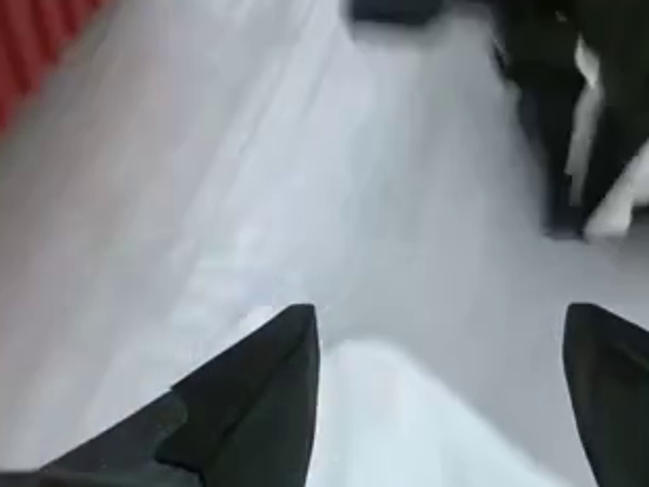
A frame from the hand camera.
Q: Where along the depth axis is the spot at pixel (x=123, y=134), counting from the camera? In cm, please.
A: ~48.8 centimetres
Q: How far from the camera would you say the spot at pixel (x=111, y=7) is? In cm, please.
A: ~54.8 centimetres
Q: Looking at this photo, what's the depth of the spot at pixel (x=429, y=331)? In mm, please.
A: ~447 millimetres
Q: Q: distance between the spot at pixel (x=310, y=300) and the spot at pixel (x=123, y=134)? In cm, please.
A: ~18.1 centimetres
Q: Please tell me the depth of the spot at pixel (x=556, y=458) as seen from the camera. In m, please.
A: ~0.417 metres
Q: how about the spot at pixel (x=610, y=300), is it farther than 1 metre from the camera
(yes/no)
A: no
